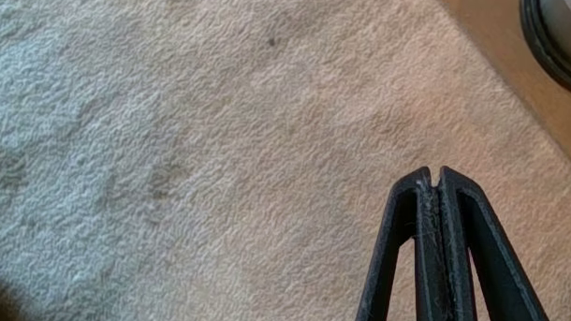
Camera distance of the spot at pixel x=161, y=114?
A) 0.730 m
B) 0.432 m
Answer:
A) 0.730 m
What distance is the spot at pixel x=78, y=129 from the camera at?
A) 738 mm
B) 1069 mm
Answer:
A) 738 mm
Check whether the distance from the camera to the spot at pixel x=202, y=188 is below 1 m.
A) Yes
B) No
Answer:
A) Yes
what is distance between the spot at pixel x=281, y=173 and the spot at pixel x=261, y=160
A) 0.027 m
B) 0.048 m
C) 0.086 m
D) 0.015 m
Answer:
A) 0.027 m
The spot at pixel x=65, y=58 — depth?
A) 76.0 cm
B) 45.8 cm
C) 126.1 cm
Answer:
A) 76.0 cm
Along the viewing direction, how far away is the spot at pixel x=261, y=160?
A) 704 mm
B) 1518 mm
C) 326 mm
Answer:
A) 704 mm
